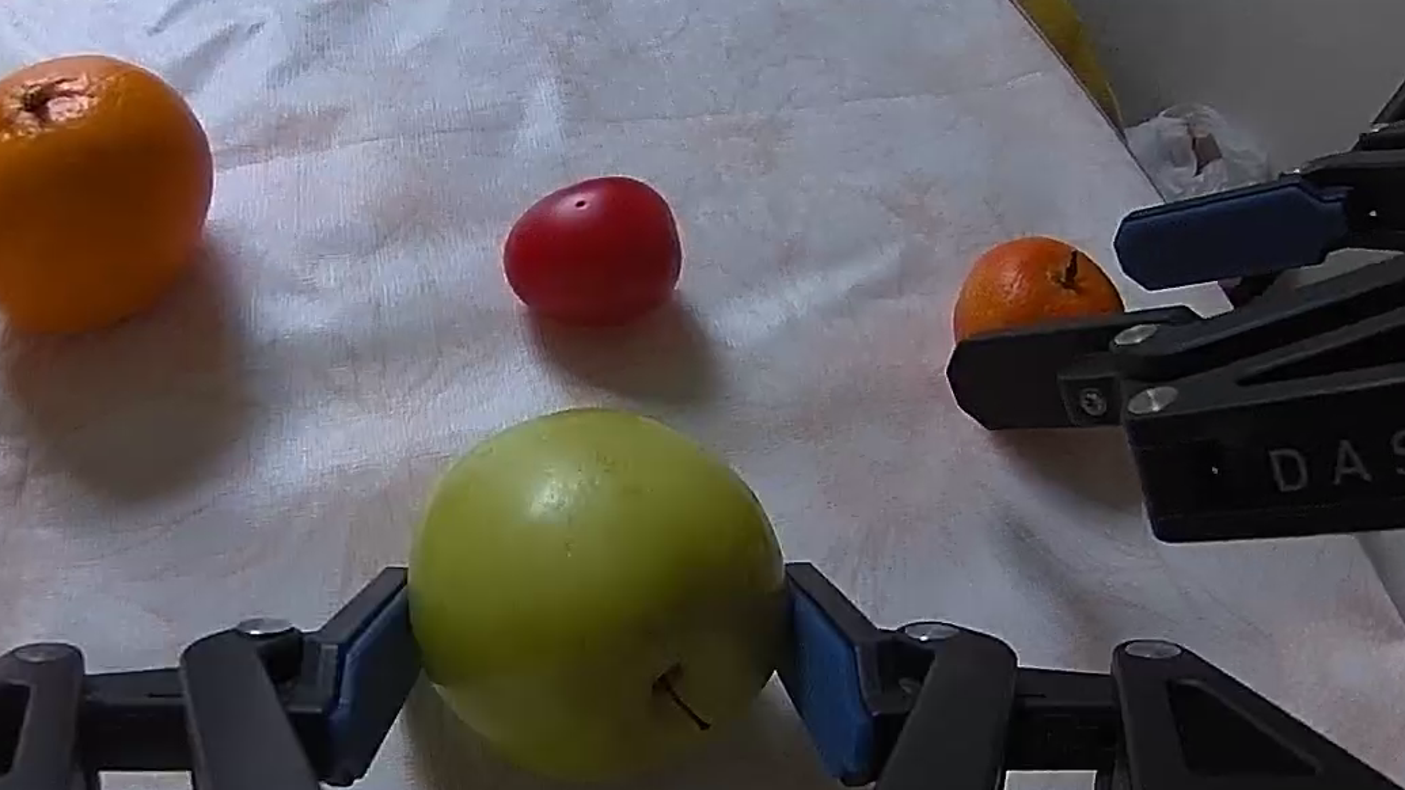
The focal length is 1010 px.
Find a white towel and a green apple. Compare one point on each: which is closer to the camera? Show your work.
White towel: at (756, 14), depth ~ 28.3 cm
Green apple: at (597, 587), depth ~ 11.9 cm
Comparison: 11.9 < 28.3
Answer: green apple
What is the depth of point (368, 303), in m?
0.207
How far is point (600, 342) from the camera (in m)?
0.207
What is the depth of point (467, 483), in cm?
13.4
